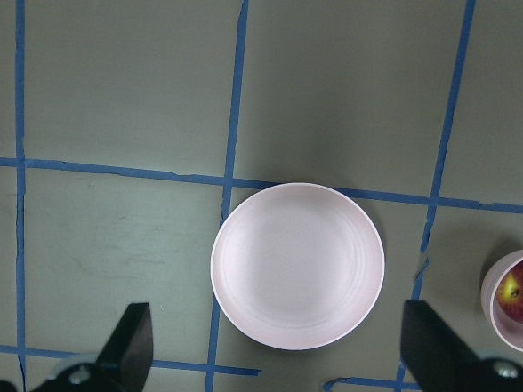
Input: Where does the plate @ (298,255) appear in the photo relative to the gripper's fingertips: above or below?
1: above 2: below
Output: 1
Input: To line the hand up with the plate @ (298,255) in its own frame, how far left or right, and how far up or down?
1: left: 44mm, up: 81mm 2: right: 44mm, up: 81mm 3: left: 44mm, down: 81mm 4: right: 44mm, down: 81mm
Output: 4
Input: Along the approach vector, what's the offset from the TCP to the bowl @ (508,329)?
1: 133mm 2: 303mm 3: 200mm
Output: 2
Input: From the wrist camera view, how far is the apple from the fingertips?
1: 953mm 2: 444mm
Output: 2
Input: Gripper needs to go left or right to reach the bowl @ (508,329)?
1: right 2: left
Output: 1
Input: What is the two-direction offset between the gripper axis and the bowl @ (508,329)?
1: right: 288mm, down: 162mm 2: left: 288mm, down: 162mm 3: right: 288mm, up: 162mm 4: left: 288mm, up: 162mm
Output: 1
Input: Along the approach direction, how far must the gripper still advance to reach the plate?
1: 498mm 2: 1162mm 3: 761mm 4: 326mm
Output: 4
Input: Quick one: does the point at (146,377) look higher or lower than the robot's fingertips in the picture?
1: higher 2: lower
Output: 2
